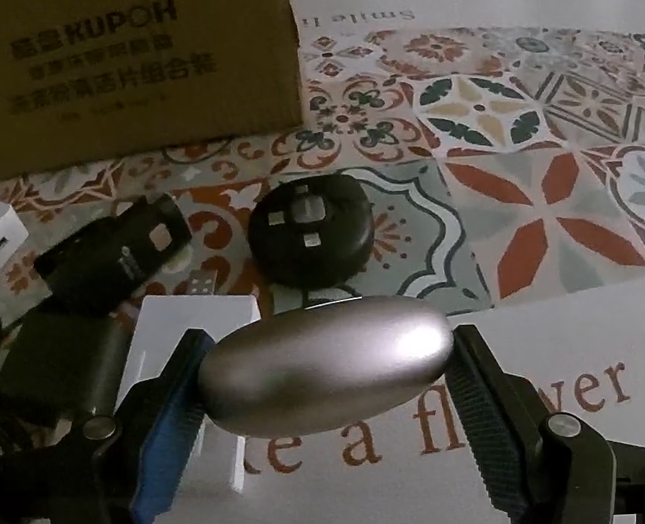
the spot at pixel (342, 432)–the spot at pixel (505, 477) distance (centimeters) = 9.0
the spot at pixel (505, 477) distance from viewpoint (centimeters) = 7.2
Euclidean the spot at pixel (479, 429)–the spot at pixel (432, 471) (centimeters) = 6.7
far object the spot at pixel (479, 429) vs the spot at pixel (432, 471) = spot at pixel (432, 471)
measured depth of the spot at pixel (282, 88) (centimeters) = 24.2
